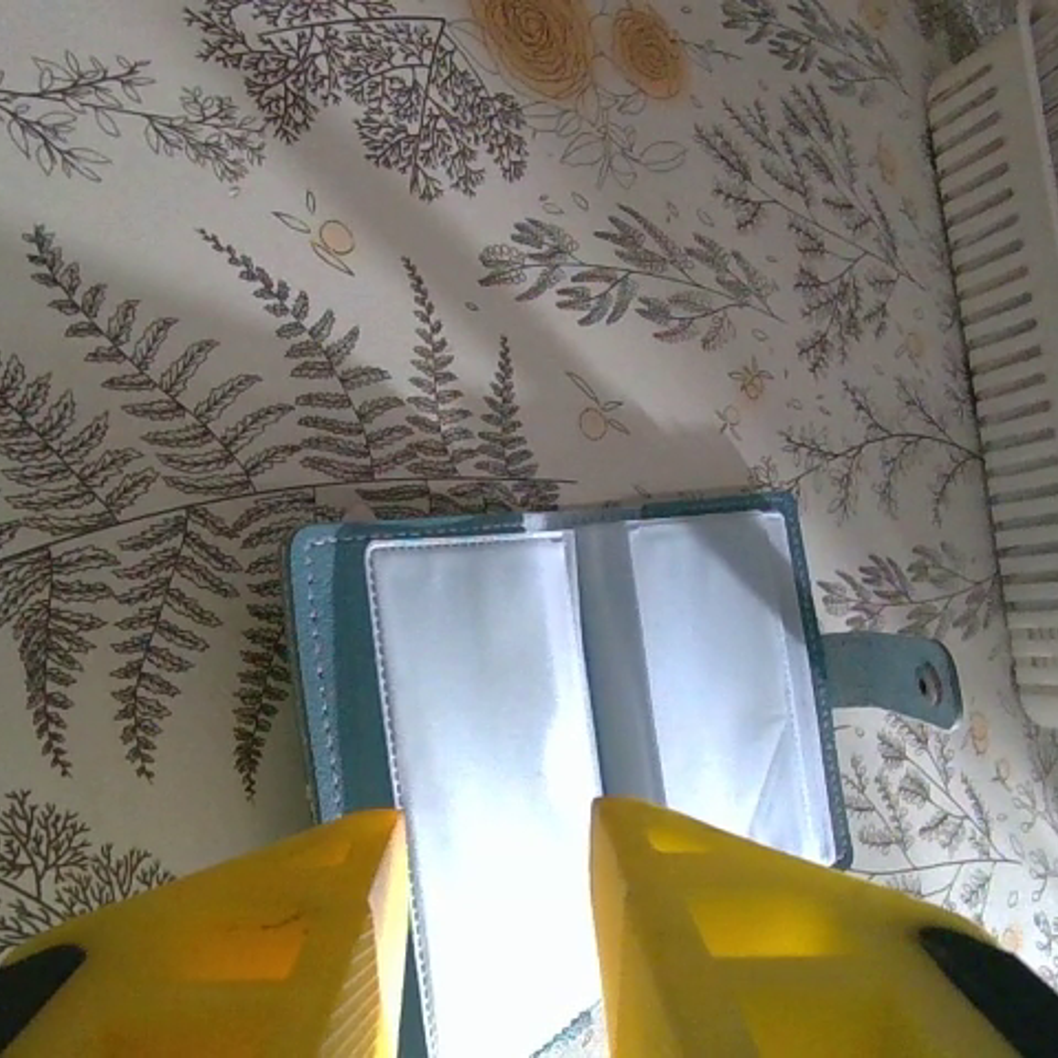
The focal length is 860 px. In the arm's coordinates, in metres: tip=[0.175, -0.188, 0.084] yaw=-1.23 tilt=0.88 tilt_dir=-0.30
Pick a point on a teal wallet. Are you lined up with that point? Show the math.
Teal wallet: pixel (503, 671)
Spot straight below the gripper: (264, 799)
Gap right in the image ≈ 0.040 m
Gap up in the image ≈ 0.022 m
Image right, in the arm's axes = (cos(yaw), sin(yaw)) = (cos(-1.23), sin(-1.23)) = (0.334, -0.942)
Image up, in the arm's axes = (-sin(yaw), cos(yaw)) = (0.942, 0.334)
Move = gap right × image right + gap up × image up = 0.040 × (0.334, -0.942) + 0.022 × (0.942, 0.334) = (0.034, -0.030) m
Goal = tip + move = (0.175, -0.188) + (0.034, -0.030) = (0.209, -0.218) m
Length of the move = √(0.034² + (-0.030)²) = 0.045 m
Lined up (within 0.02 m)? 0.045 ≥ 0.02, so no
